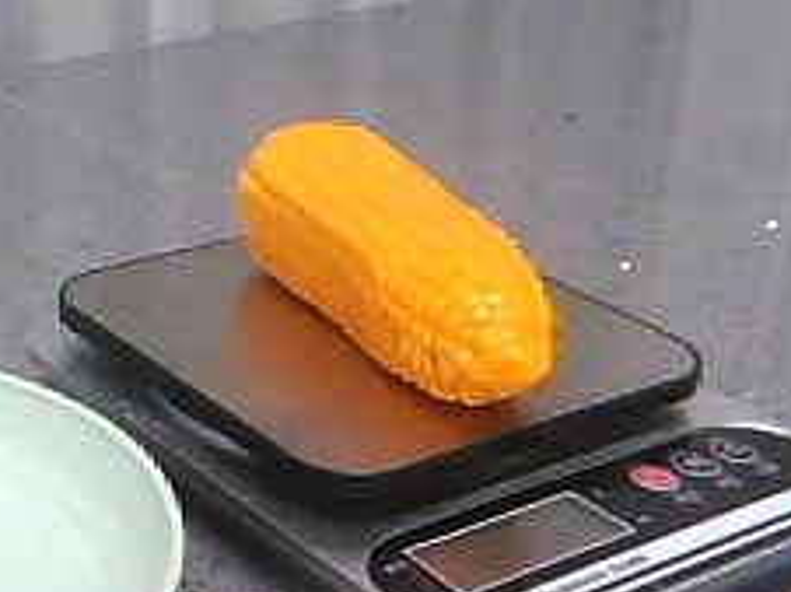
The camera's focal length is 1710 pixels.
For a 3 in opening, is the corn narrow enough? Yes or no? Yes
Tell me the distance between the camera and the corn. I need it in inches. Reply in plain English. 16.6 in, roughly.
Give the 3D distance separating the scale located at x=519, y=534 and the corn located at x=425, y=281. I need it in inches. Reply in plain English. 2.6 in or so.
